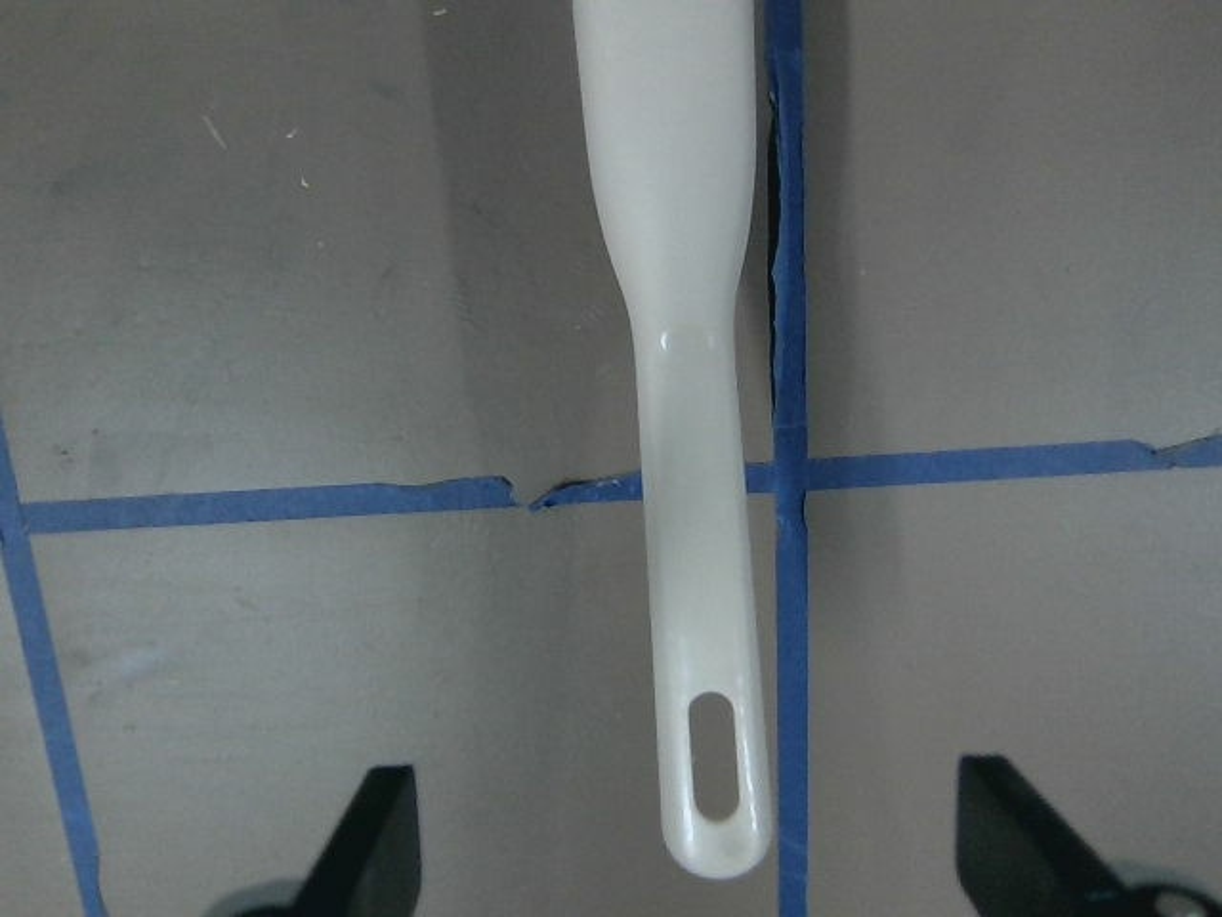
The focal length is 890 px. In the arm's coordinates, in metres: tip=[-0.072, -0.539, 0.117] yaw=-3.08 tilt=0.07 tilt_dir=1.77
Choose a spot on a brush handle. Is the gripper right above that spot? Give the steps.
Brush handle: pixel (692, 478)
Spot straight below the gripper: (670, 707)
Error right in the image ≈ 0.006 m
Error up in the image ≈ 0.048 m
Image right, in the arm's axes = (cos(yaw), sin(yaw)) = (cos(-3.08), sin(-3.08)) = (-0.998, -0.062)
Image up, in the arm's axes = (-sin(yaw), cos(yaw)) = (0.062, -0.998)
Move = error right * image right + error up * image up = 0.006 * (-0.998, -0.062) + 0.048 * (0.062, -0.998) = (-0.003, -0.048) m
New position = tip + move = (-0.072, -0.539) + (-0.003, -0.048) = (-0.075, -0.587) m
Distance to move = sqrt((-0.003)^2 + (-0.048)^2) = 0.048 m
Lined up (within 0.02 m)? 0.048 >= 0.02, so no
